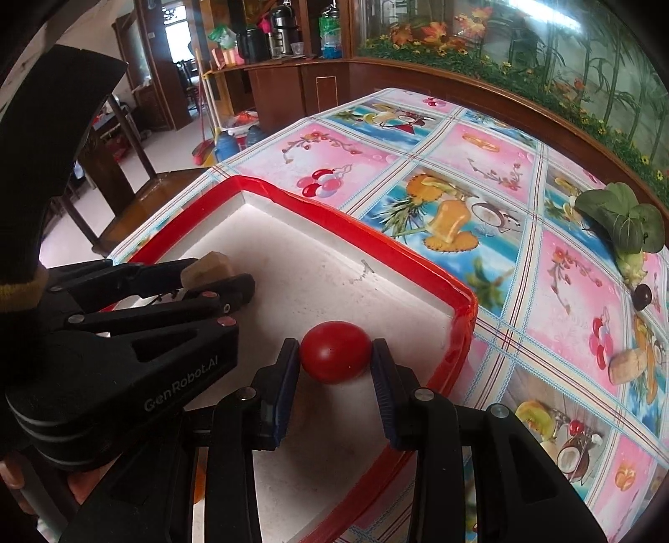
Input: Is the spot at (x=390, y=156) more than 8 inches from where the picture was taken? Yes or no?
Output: yes
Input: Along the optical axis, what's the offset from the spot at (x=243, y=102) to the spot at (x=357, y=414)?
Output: -55.7 inches
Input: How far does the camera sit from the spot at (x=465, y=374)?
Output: 4.8 inches
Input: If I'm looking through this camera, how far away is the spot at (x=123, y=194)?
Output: 26.0 inches
